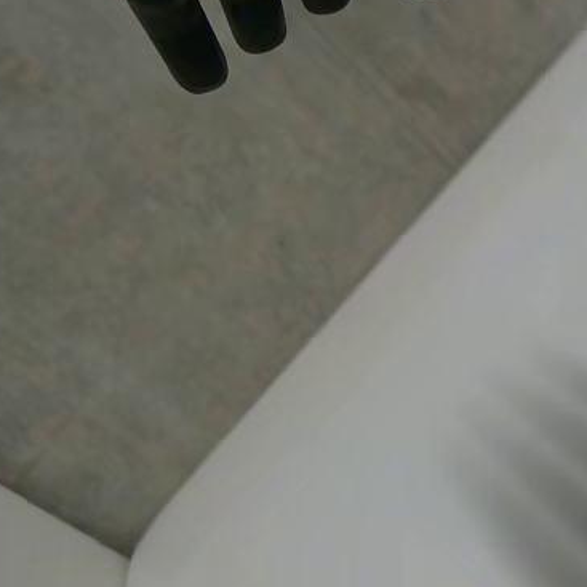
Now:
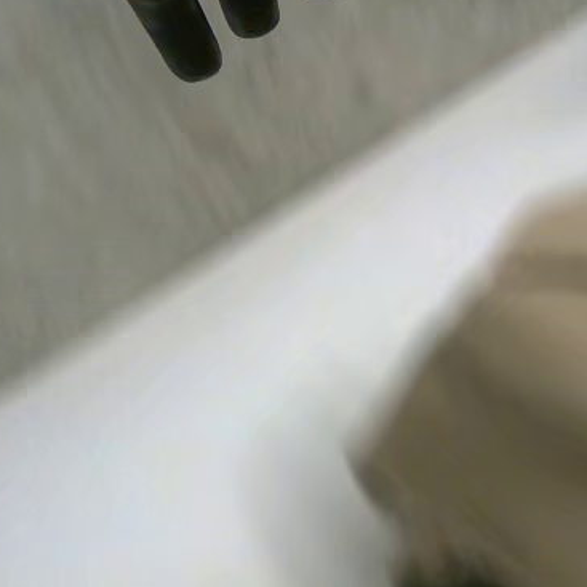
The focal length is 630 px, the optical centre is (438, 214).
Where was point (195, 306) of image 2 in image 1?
[445, 223]
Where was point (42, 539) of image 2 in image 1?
[410, 396]
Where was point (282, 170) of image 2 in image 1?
[477, 96]
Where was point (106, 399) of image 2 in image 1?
[405, 304]
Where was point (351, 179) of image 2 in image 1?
[540, 88]
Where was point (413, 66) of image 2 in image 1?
out of view
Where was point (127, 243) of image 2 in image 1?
[371, 189]
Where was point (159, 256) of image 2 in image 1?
[398, 195]
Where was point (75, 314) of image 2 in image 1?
[349, 255]
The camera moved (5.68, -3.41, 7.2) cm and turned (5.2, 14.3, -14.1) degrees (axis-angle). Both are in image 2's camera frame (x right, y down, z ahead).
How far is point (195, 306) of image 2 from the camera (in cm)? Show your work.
In image 1: (445, 223)
Lens distortion: small
Corrected for the turn = (445, 223) rotated by (-5.2, -14.3, 14.1) degrees = (276, 263)
Disparity in x = 276 - 195 = 81 px
Pixels from centre = 276 - 438 = -162 px
Depth = (focal length * move right - pixels from centre * move ahead) / disparity = (630 * 5.68 - (-162) * 7.2) / 81 = (3578.4 - (-1166.4)) / 81 = 4744.8 / 81 = 58.6 cm
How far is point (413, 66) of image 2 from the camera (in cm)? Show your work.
In image 1: out of view, so can't triangulate
Estimated depth ≈ 78.3 cm
